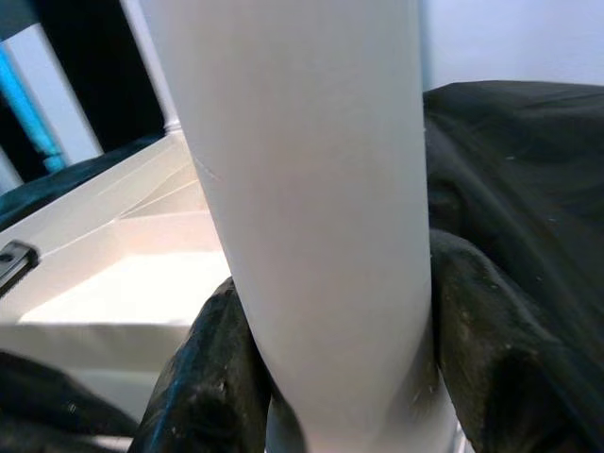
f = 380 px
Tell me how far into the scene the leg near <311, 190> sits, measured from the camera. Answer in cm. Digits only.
5.5

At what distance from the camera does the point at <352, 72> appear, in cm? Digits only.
5.2

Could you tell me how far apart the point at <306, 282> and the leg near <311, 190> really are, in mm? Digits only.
15

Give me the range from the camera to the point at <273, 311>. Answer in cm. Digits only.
6.3

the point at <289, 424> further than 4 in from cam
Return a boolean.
False

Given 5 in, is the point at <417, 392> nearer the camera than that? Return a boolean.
True

